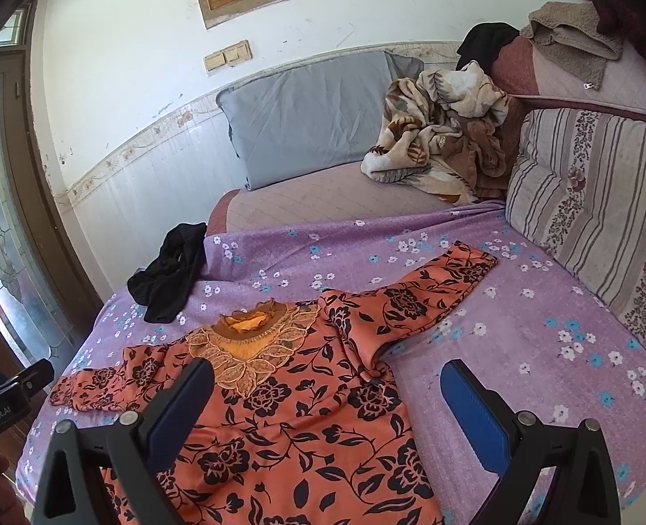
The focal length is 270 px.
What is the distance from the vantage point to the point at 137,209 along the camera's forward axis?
95.5cm

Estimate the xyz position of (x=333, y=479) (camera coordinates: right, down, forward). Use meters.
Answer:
(0.010, 0.221, 0.214)

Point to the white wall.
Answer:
(134, 54)

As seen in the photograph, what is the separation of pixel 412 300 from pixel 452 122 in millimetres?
554

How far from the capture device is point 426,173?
646 millimetres

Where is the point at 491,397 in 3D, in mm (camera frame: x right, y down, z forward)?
(58, 45, 72)

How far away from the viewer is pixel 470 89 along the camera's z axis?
486 millimetres

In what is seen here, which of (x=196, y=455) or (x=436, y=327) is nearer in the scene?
(x=196, y=455)

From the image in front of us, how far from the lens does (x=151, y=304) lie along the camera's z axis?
0.638 meters

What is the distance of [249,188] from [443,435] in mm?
825

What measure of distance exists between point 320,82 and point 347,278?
0.603m

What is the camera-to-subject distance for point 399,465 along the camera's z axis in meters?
0.210

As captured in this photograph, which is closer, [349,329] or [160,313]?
[349,329]

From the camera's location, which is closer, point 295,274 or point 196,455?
point 196,455

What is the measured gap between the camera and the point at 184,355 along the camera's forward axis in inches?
18.25

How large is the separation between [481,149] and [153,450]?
0.766m

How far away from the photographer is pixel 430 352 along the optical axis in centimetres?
35.0

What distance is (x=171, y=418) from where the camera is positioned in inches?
2.61
